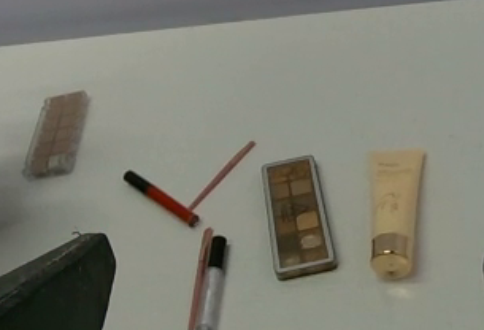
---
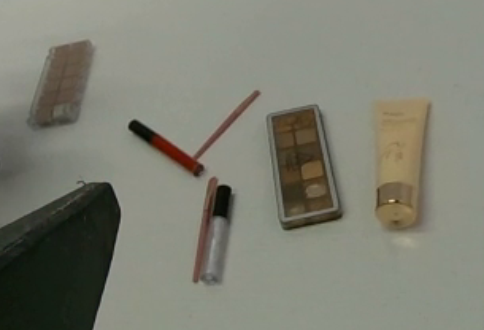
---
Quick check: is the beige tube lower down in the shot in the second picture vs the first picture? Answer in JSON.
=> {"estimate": "no"}
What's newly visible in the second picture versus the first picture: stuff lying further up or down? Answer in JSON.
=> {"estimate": "down"}
